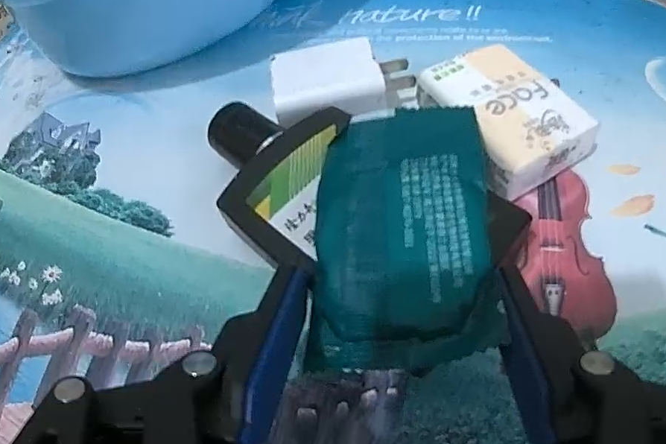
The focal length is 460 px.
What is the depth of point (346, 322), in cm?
10.5
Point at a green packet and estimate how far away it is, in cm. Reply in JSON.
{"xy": [404, 235], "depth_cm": 11.5}
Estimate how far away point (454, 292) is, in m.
0.105
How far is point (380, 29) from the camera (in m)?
0.247
